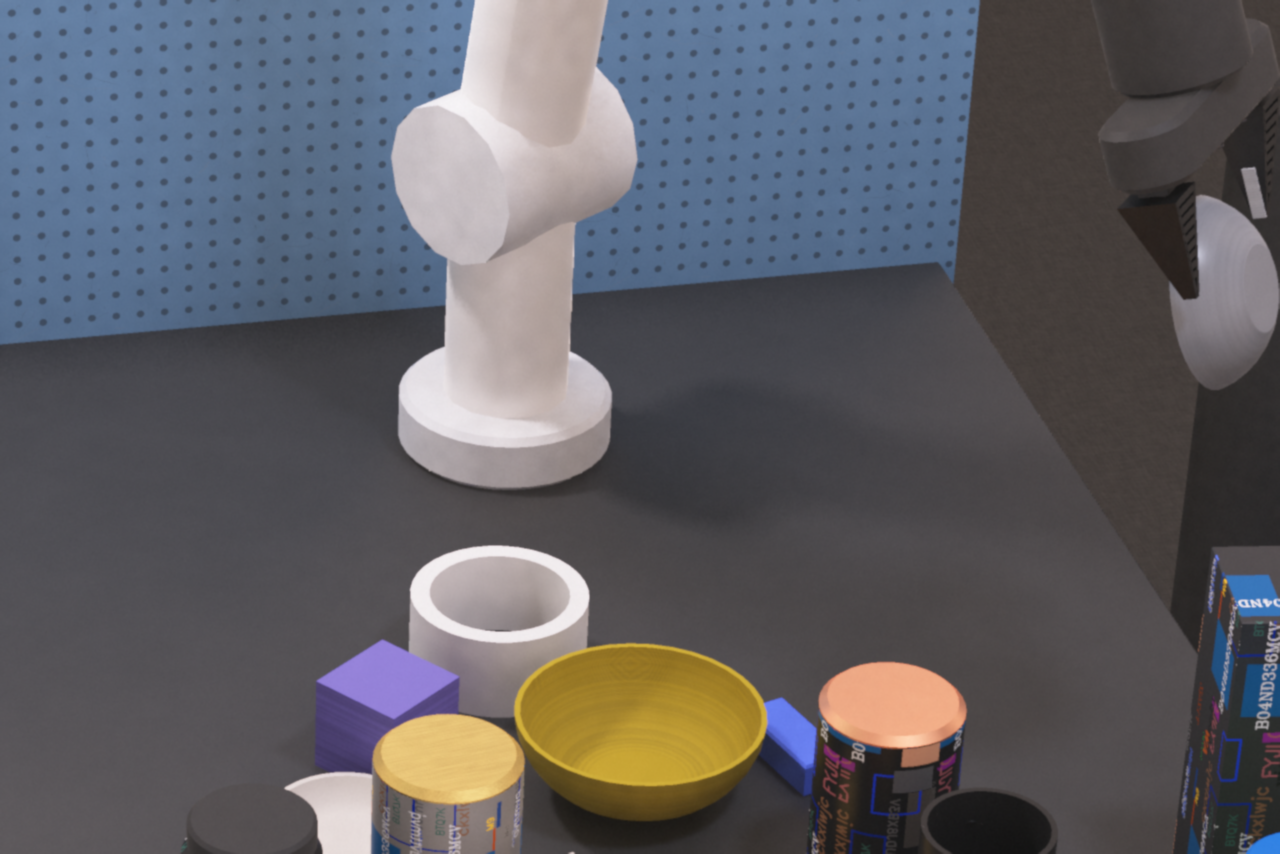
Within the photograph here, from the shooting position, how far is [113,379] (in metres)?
2.796

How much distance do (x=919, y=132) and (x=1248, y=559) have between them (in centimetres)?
66.6

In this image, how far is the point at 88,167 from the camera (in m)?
2.781

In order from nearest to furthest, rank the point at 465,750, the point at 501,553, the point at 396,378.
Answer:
1. the point at 465,750
2. the point at 501,553
3. the point at 396,378

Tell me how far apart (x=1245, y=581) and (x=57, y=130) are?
2.722 feet

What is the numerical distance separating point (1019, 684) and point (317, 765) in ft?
1.282

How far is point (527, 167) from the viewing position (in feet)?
8.557

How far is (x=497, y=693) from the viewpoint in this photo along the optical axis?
249.9 centimetres

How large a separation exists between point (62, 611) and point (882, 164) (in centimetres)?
64.2

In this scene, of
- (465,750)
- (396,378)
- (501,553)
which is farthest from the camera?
(396,378)

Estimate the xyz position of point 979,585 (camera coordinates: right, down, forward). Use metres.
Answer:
(0.191, 0.089, 2.644)

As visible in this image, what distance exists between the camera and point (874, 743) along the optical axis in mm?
2313

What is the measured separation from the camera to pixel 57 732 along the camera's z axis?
8.120 feet

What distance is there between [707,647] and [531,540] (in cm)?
14.3

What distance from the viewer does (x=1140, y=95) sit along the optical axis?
2255mm

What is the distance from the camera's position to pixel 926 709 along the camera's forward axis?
233.5 centimetres

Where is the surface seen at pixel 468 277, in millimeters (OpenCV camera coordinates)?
(-98, -85, 2673)

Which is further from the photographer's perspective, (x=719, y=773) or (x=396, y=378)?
(x=396, y=378)

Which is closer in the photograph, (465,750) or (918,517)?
(465,750)

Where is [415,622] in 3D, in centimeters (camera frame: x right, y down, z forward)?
(-12.0, 10.5, 251.2)

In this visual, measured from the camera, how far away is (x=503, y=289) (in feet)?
8.747

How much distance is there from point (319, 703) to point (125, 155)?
0.480m
